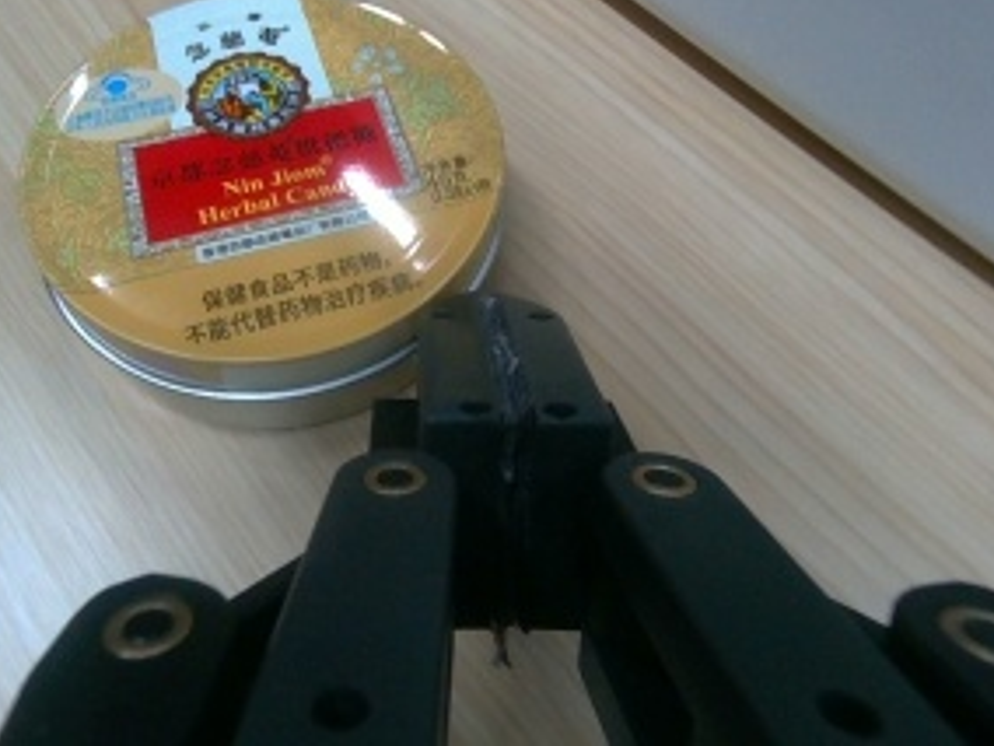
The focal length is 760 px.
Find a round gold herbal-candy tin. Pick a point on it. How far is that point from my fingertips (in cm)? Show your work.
Where the fingertips would meet: at (468, 369), depth ≈ 11.2 cm
Round gold herbal-candy tin: at (264, 176), depth ≈ 11.3 cm
Ahead = object depth - fingertip depth = 11.3 - 11.2 = 0.1 cm
Right of the fingertips ≈ -3.0 cm
Down from the fingertips ≈ -2.9 cm
Distance = √(ahead² + right² + down²) = √(0.1² + (-3.0)² + (-2.9)²) = 4.2 cm
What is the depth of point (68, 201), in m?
0.113
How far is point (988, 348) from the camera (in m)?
0.123
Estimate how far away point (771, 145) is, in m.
0.143
